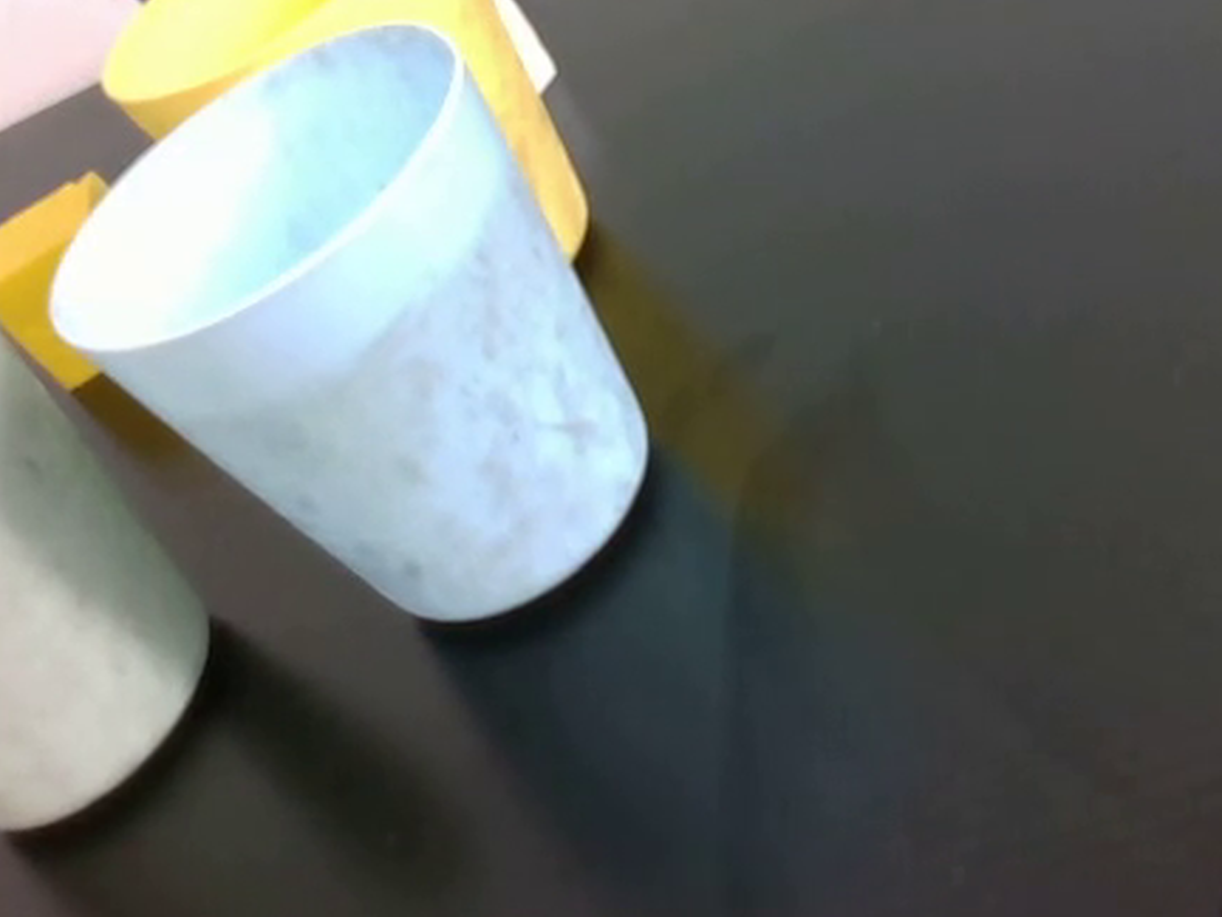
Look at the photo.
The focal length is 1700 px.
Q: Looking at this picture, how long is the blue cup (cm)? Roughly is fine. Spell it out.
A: ten centimetres
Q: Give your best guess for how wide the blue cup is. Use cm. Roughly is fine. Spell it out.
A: six centimetres
